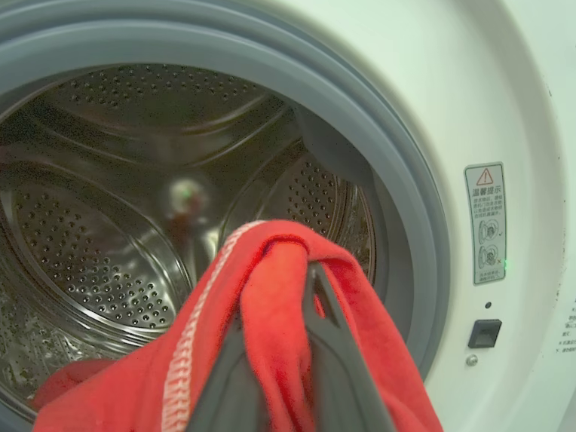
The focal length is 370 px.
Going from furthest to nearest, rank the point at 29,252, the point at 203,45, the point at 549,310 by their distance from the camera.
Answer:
the point at 29,252 → the point at 549,310 → the point at 203,45

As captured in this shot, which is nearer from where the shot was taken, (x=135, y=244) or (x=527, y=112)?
(x=527, y=112)

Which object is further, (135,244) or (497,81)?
(135,244)

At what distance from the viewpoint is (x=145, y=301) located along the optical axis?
54.2cm

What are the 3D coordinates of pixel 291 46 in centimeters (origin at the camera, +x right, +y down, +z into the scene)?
(0.1, -6.9, 15.2)

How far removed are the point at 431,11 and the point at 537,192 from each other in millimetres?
117

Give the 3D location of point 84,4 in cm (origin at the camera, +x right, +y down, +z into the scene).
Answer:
(-7.4, -7.7, 13.8)

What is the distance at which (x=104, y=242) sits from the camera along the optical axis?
514 millimetres

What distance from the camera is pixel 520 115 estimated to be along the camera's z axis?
0.189 meters

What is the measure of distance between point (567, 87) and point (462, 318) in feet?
0.473

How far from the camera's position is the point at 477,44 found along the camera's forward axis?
0.173m

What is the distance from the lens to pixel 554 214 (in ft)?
0.681

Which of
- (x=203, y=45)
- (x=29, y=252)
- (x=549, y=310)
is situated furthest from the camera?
(x=29, y=252)

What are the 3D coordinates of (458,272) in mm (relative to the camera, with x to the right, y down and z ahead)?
(103, 35, 218)

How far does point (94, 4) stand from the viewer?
13.8 centimetres

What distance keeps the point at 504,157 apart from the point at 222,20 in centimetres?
15.7

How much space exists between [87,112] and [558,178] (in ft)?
1.596

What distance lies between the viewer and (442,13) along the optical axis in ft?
0.543

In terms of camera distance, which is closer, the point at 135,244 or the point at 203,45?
the point at 203,45

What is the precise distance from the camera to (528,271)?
22.2cm

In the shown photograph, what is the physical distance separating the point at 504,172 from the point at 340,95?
107mm

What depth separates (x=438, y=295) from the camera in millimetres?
220

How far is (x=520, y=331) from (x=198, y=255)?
1.401 ft
